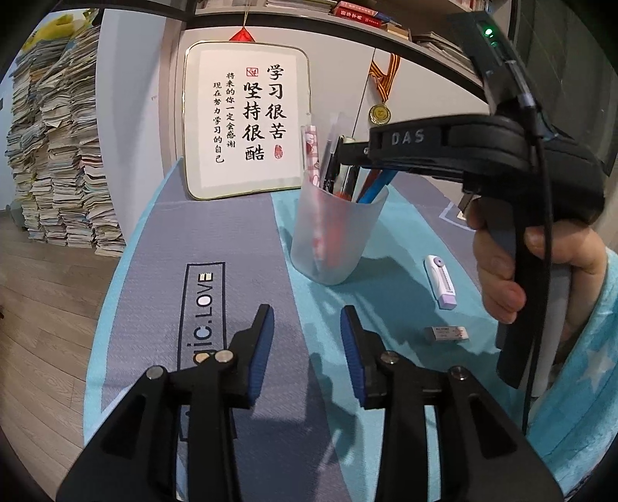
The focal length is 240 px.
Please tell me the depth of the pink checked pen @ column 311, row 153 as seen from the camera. ~0.184 metres
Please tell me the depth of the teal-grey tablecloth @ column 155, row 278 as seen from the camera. ~0.190 metres
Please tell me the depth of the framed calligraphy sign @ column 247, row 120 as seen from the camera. ~0.284 metres
